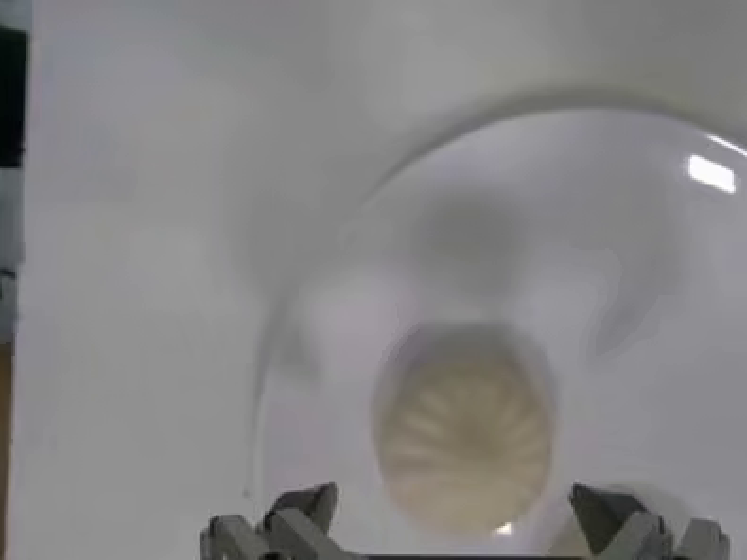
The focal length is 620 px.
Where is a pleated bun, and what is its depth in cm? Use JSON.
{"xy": [466, 445], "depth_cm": 29.1}
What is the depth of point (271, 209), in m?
0.29
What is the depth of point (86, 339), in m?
0.29
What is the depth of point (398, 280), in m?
0.28
